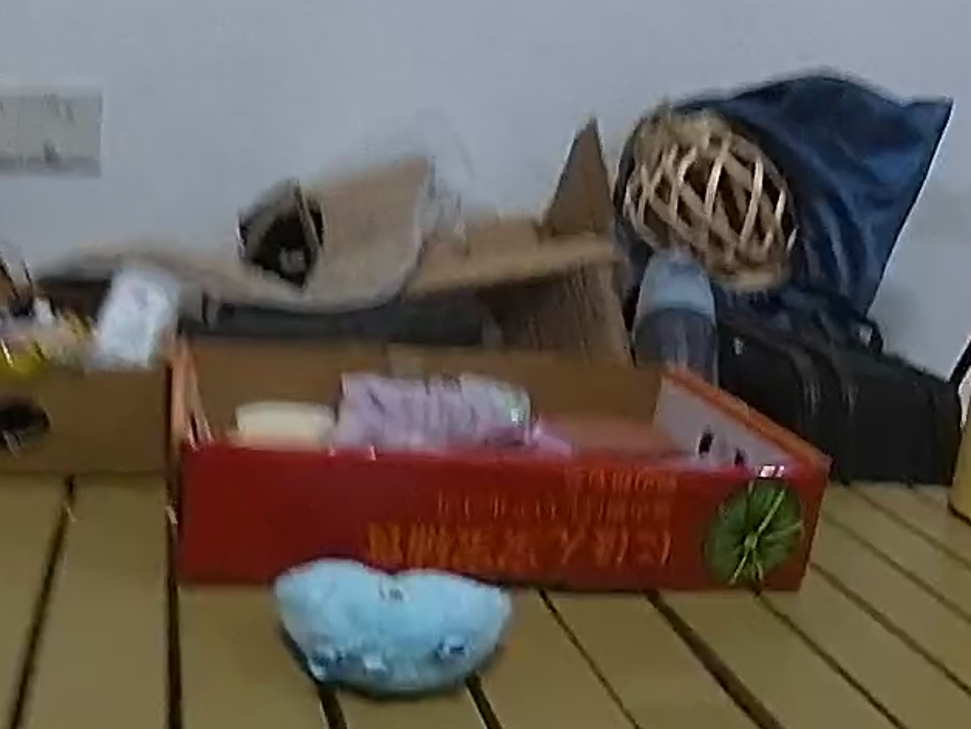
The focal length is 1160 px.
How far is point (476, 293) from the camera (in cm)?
92.3
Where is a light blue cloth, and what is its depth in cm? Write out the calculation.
Position in the image: (365, 629)
Endpoints: (280, 618), (498, 642)
Span in pixels = √((498 - 280)² + (642 - 618)²) = 219 px
Actual span ≈ 8.7 cm
Distance from the camera = focal length × actual span / span in pixels = 1160 × 8.7 / 219 = 46.1 cm
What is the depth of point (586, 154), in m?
0.958
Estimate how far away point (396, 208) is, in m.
0.963
